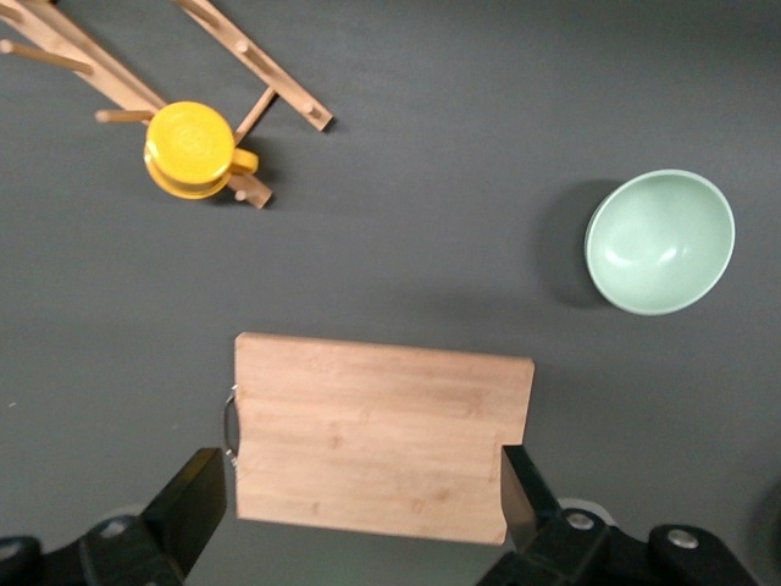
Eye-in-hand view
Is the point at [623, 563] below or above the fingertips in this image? The point at [623, 563] appears below the fingertips in the image.
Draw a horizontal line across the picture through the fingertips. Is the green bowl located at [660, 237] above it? Yes.
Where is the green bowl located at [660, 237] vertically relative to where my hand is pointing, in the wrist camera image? That's 9.6 cm up, gripper frame.
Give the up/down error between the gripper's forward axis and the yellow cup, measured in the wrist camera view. The yellow cup is 16.1 cm up.
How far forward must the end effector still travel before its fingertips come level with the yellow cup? 23.6 cm from the fingertips.
